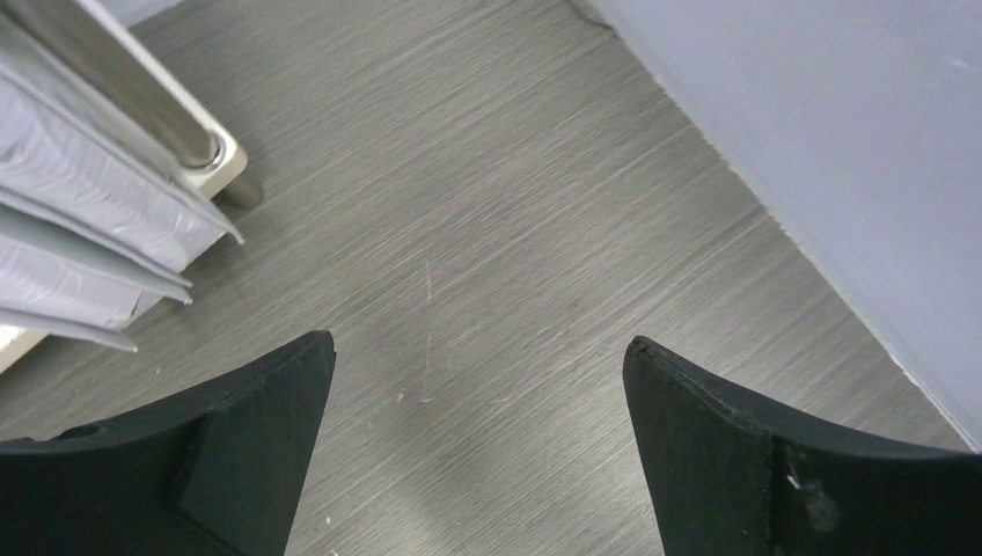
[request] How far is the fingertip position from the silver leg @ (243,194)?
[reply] Distance from the fingertips to the silver leg @ (243,194): 27.2 centimeters.
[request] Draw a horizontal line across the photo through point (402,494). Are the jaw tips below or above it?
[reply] The jaw tips appear above point (402,494) in the photo.
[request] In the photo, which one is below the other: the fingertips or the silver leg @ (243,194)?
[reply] The fingertips appear below the silver leg @ (243,194) in the photo.
